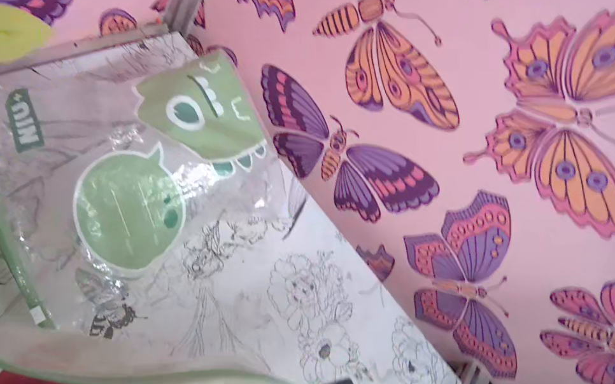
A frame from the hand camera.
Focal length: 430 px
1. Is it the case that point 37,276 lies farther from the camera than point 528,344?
No.
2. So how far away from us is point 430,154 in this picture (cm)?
60.9 centimetres, roughly.
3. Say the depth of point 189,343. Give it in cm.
Its depth is about 46.5 centimetres.
